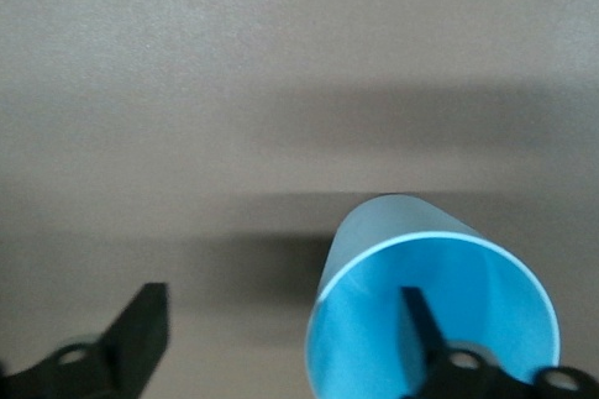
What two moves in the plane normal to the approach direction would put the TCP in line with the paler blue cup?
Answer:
3.5 centimetres to the right / 3.4 centimetres up
